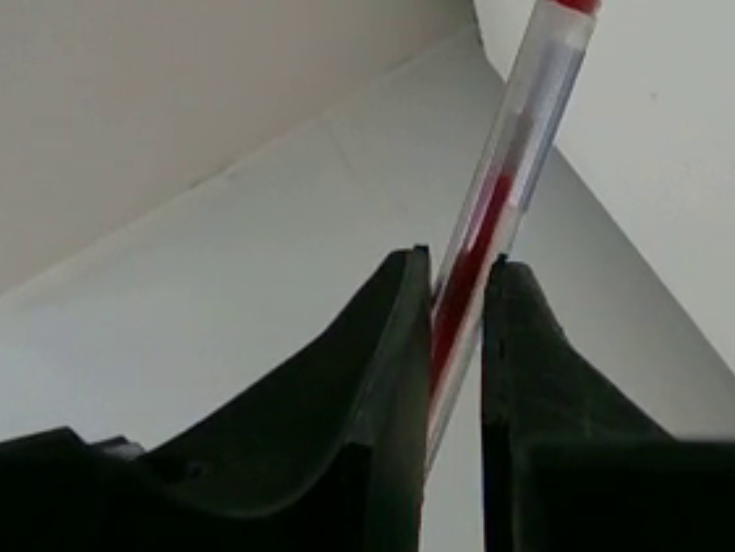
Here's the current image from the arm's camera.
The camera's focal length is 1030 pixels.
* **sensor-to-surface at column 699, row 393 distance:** 77.6cm.
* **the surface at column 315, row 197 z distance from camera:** 96.0cm.
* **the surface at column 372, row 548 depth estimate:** 9.5cm.
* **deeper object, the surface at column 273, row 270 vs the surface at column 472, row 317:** The surface at column 273, row 270.
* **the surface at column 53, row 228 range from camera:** 97.8cm.
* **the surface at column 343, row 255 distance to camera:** 92.5cm.
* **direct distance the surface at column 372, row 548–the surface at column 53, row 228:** 93.0cm.
